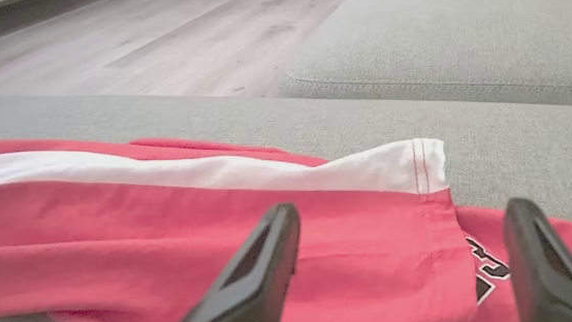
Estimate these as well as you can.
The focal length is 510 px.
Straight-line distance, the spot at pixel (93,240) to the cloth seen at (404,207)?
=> 0.14 meters
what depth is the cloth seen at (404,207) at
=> 0.24 meters
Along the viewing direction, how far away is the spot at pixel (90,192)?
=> 0.26 meters
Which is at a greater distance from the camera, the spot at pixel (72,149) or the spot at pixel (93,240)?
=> the spot at pixel (72,149)
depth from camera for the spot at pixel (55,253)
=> 0.24 meters
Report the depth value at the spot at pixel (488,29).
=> 0.63 meters
